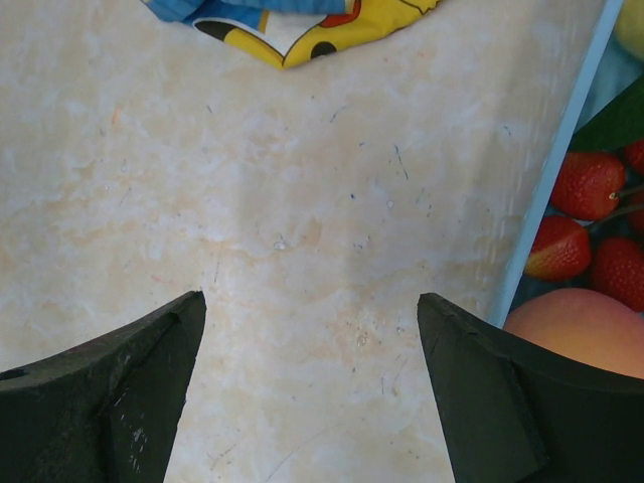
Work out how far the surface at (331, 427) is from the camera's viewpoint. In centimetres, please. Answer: Approximately 27.4cm.
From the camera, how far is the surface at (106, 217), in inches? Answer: Its depth is about 13.1in.
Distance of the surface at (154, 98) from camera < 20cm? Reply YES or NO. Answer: NO.
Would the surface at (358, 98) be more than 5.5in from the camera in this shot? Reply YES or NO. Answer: YES.
